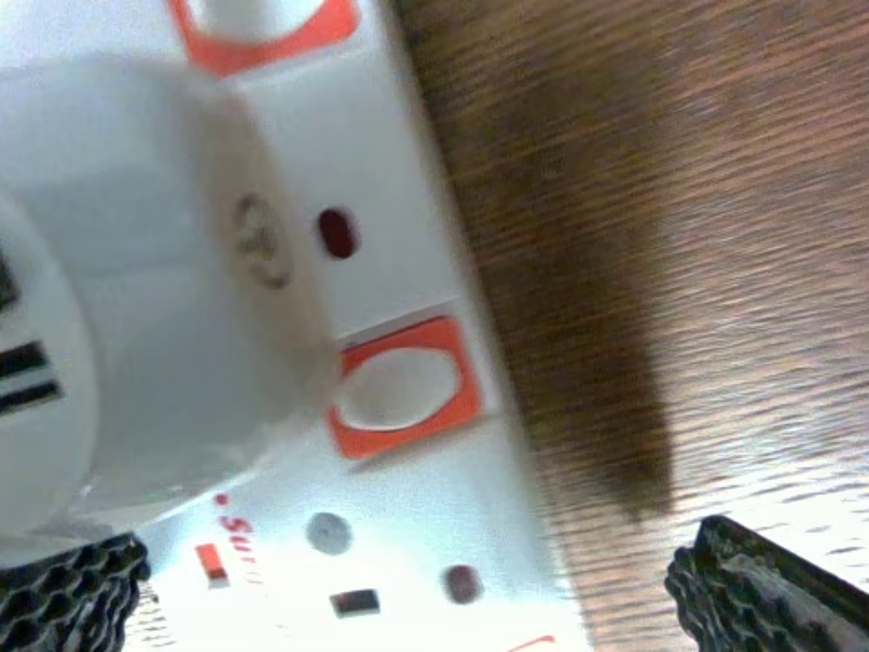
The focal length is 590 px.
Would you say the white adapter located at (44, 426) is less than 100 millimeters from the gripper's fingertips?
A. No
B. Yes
B. Yes
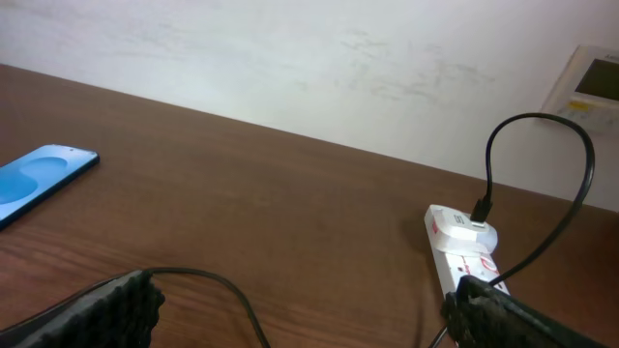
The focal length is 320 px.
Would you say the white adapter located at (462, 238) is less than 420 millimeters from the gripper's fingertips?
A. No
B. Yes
B. Yes
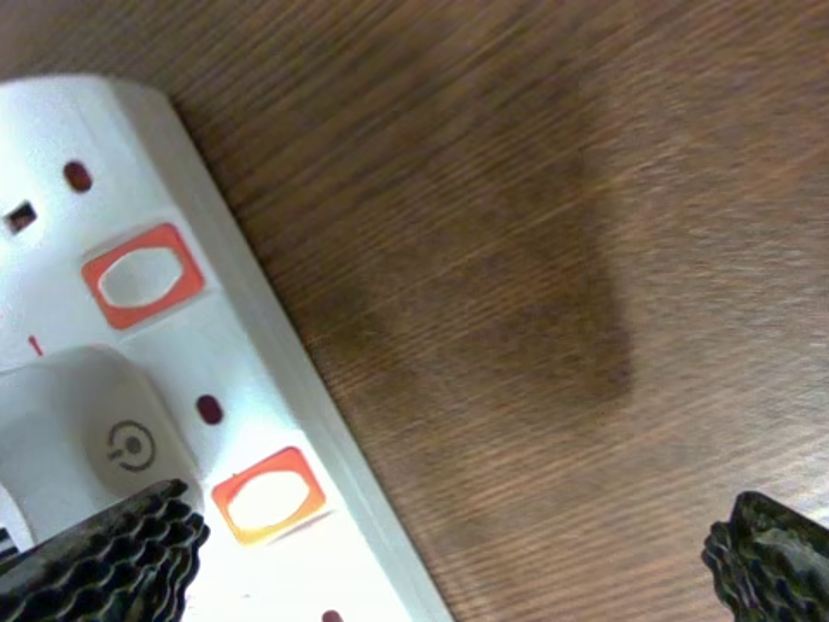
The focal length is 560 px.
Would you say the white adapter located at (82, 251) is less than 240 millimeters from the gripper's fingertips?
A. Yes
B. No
A. Yes
